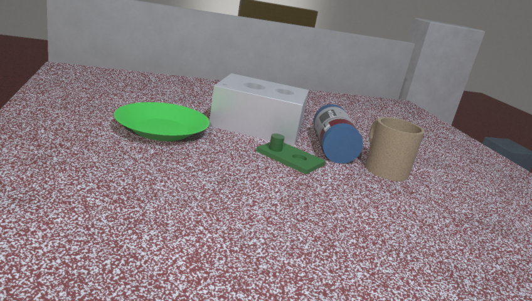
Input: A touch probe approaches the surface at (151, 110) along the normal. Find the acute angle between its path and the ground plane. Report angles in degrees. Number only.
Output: 57
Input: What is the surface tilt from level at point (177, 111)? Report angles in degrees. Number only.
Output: 33
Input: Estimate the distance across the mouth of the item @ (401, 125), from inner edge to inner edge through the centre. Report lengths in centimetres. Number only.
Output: 6.4
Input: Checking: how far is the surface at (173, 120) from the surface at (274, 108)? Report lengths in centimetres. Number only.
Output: 17.4
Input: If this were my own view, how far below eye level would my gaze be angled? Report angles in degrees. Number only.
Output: 23
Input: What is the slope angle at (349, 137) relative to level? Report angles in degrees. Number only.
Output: 90
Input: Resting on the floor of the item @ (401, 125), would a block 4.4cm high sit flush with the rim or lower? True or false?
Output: True
